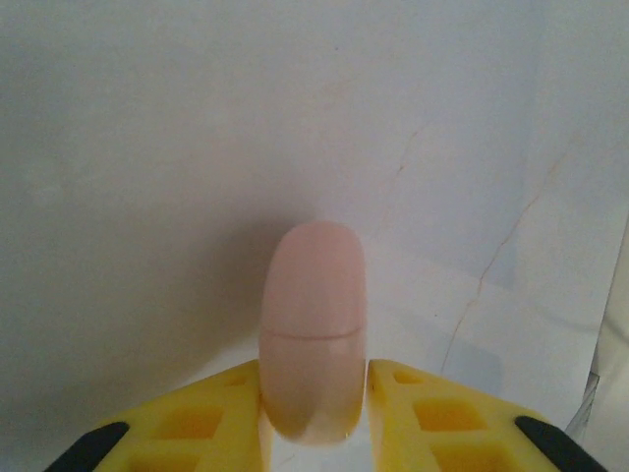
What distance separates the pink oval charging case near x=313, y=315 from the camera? roughly 6.4 centimetres
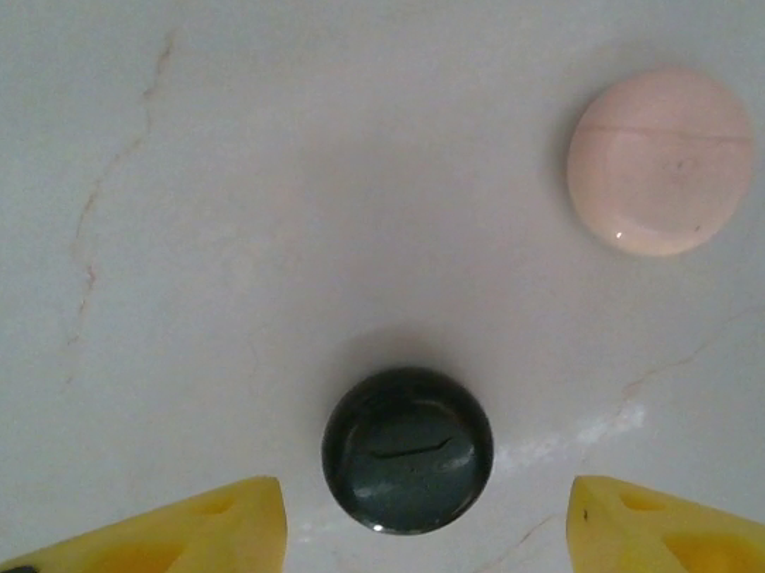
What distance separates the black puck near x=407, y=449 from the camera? roughly 15.0 centimetres
